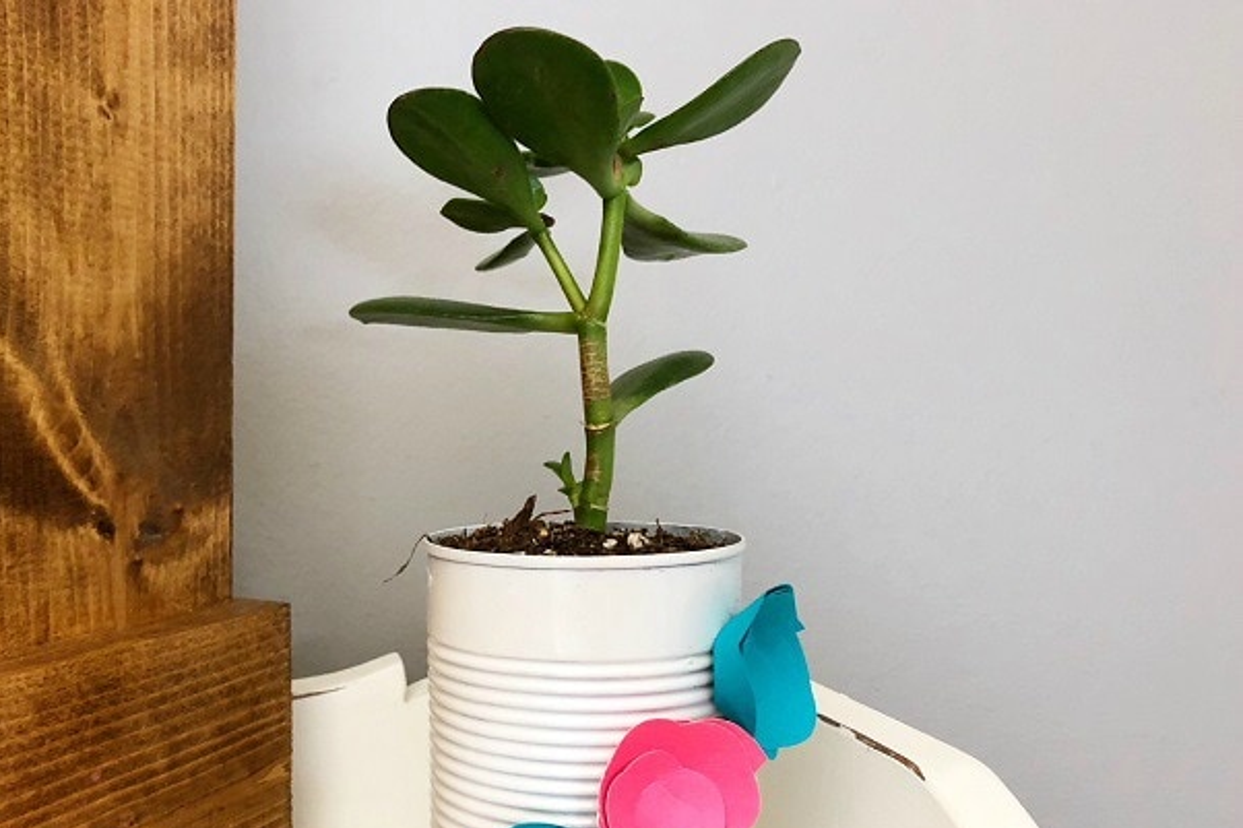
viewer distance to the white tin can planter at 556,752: 44 centimetres.
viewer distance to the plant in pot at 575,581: 43 centimetres.
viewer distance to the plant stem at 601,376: 46 centimetres.
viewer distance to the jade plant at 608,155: 43 centimetres.
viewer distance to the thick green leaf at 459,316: 44 centimetres.
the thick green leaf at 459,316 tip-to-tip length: 5 centimetres.
